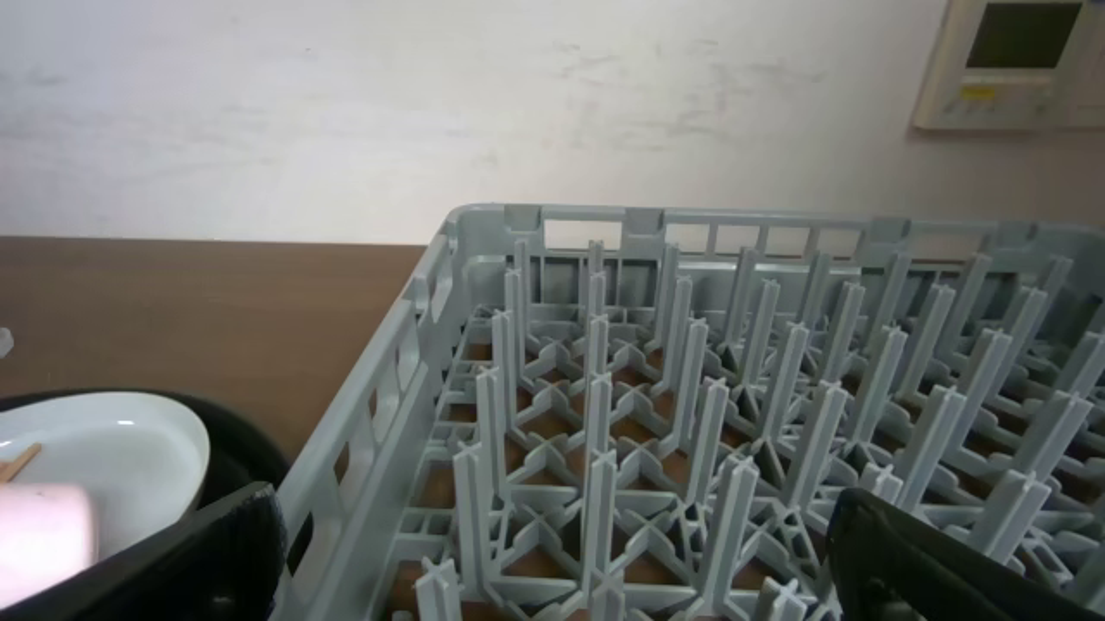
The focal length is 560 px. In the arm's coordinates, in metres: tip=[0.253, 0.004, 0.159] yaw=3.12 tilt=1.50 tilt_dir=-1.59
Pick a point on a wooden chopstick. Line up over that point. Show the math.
Wooden chopstick: pixel (31, 449)
Spot straight below the gripper: below the picture
Offset right in the picture ~ -0.312 m
Offset up in the picture ~ 0.184 m
Picture right, in the arm's axes = (cos(yaw), sin(yaw)) = (cos(3.12), sin(3.12)) = (-1.000, 0.022)
Picture up, in the arm's axes = (-sin(yaw), cos(yaw)) = (-0.022, -1.000)
Move = offset right * picture right + offset up * picture up = -0.312 * (-1.000, 0.022) + 0.184 * (-0.022, -1.000) = (0.308, -0.191) m
Goal = tip + move = (0.253, 0.004) + (0.308, -0.191) = (0.561, -0.187) m
Length of the move = sqrt(0.308**2 + (-0.191)**2) = 0.362 m
Lined up already (within 0.02 m)? 0.362 >= 0.02, so no
